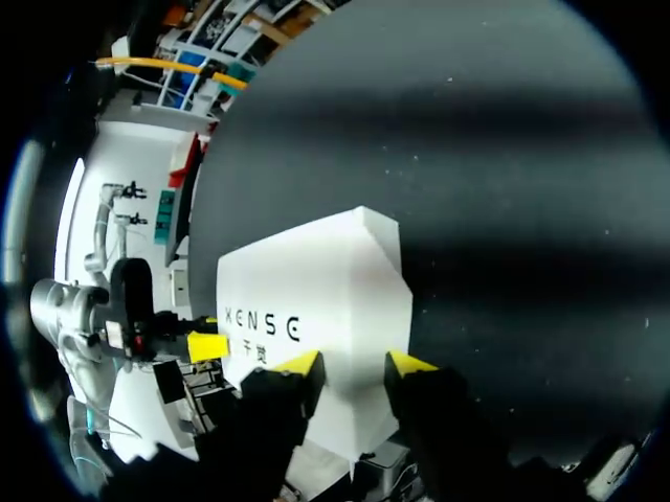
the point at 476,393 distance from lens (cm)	9.7
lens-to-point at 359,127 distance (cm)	15.6
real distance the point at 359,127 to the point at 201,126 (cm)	381.2
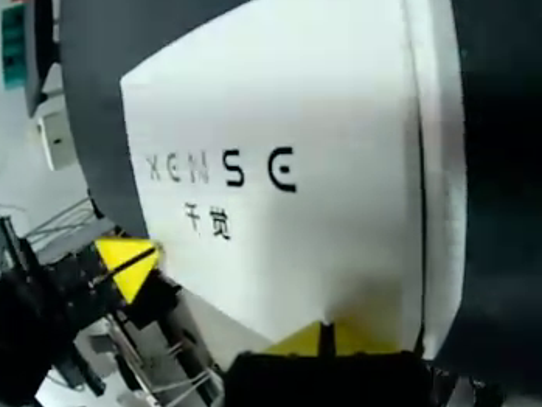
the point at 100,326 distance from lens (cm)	278.6
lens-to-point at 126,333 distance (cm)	149.6
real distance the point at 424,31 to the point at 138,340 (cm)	380.7
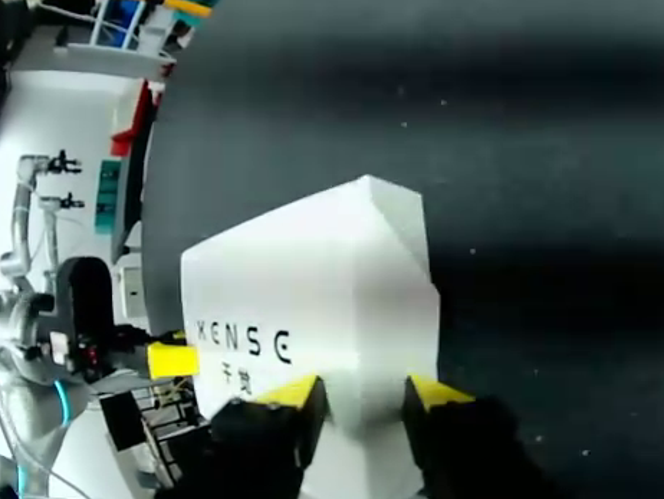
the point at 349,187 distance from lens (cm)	10.3
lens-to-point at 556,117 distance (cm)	8.6
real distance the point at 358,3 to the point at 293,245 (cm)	18.2
